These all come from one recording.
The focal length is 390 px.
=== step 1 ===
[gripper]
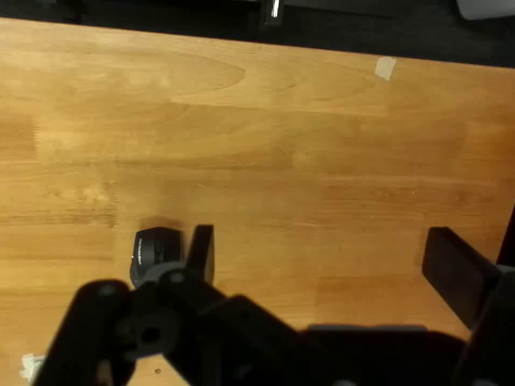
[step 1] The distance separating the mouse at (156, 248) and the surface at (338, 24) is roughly 100.8 cm.
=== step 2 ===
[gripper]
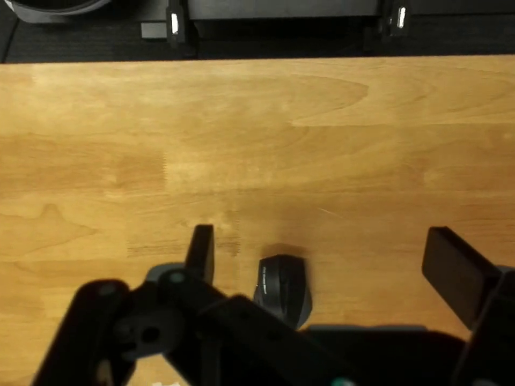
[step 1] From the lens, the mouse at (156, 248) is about 46.7 cm away.
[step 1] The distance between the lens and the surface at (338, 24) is 120.8 cm.
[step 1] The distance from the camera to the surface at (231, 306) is 9.4 cm.
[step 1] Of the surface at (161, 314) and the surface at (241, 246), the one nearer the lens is the surface at (161, 314).
